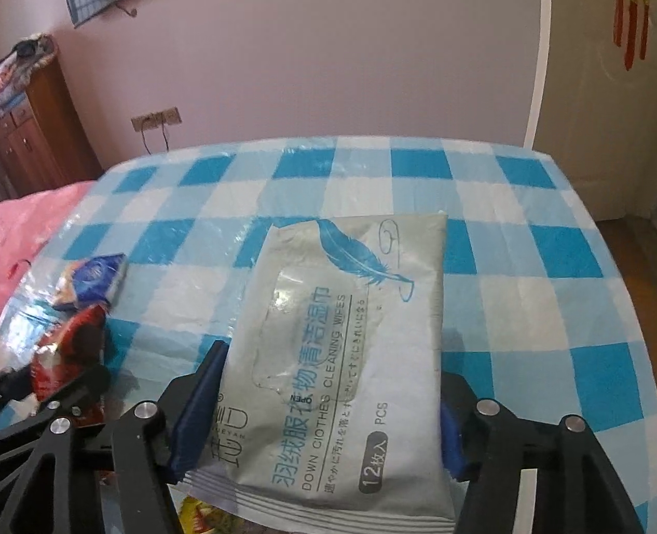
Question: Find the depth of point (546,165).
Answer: 27.9 centimetres.

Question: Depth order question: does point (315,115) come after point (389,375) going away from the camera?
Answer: Yes.

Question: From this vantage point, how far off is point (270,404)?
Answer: 9.4 centimetres.

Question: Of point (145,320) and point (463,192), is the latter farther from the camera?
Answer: Yes.

